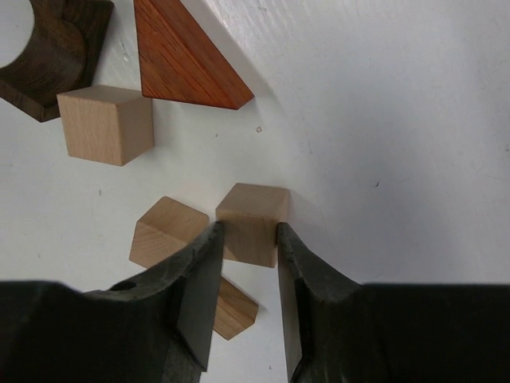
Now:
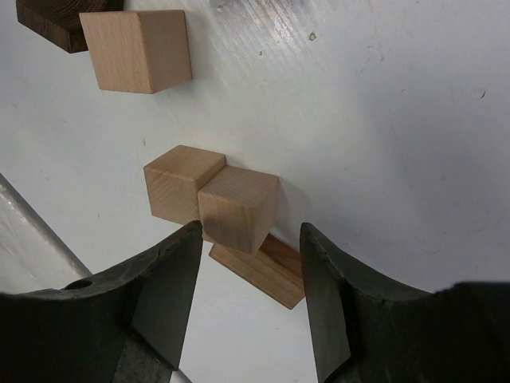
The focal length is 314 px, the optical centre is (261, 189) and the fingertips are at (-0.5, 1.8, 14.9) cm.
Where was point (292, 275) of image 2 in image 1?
[236, 312]
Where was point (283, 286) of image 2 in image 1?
[226, 321]
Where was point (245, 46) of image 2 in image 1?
[203, 128]
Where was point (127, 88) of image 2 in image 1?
[97, 158]
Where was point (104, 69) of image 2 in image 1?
[77, 141]
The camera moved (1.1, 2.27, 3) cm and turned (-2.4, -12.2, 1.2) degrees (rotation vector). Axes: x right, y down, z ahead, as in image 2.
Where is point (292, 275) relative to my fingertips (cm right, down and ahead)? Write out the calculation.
Match in image 1: (236, 312)
Lens distortion: small
Without the rotation = (236, 312) rotated by (2.4, 12.2, -1.2) degrees = (305, 298)
Shift in y = 298 - 275 = 23 px
Pixels from centre = 298 - 189 = 109 px
Depth = (focal length · move down - pixels from centre · move ahead) / shift = (314 · 2.27 - 109 · 3) / 23 = (712.78 - 327) / 23 = 385.78 / 23 = 16.8 cm
Right of the camera = (x - centre x) · depth / focal length = (292 - 261) · 16.8 / 314 = 1.7 cm
Down from the camera = (y - centre y) · depth / focal length = (275 - 189) · 16.8 / 314 = 4.6 cm
Offset = (right, down, depth) - fingertips = (1.7, 4.6, 16.8) - (-0.5, 1.8, 14.9) = (2.2, 2.8, 1.9) cm
Would the fingertips close on that exact spot? no
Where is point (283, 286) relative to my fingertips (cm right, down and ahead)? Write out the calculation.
Match in image 1: (226, 321)
Lens distortion: small
Without the rotation = (226, 321) rotated by (2.4, 12.2, -1.2) degrees = (296, 306)
Shift in y = 306 - 286 = 20 px
Pixels from centre = 306 - 189 = 117 px
Depth = (focal length · move down - pixels from centre · move ahead) / shift = (314 · 2.27 - 117 · 3) / 20 = (712.78 - 351) / 20 = 361.78 / 20 = 18.1 cm
Right of the camera = (x - centre x) · depth / focal length = (283 - 261) · 18.1 / 314 = 1.3 cm
Down from the camera = (y - centre y) · depth / focal length = (286 - 189) · 18.1 / 314 = 5.6 cm
Offset = (right, down, depth) - fingertips = (1.3, 5.6, 18.1) - (-0.5, 1.8, 14.9) = (1.8, 3.8, 3.2) cm
Would the fingertips close on that exact spot? no
